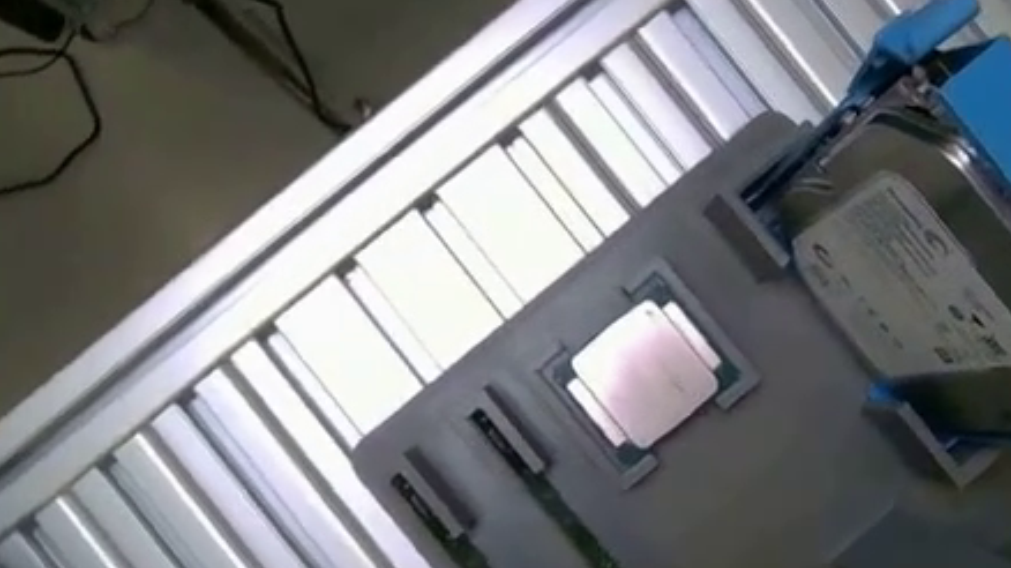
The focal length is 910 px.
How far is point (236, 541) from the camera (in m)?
0.35
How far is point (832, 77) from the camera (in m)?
0.34
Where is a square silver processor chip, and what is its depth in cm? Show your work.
Position in the image: (645, 372)
Endpoints: (591, 418), (698, 333)
Size in pixels = sqrt((698 - 591)^2 + (418 - 333)^2) = 137 px
Real size: about 4.8 cm
Distance from the camera = focal length * real size / size in pixels = 910 * 4.8 / 137 = 31.9 cm
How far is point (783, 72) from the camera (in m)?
0.34
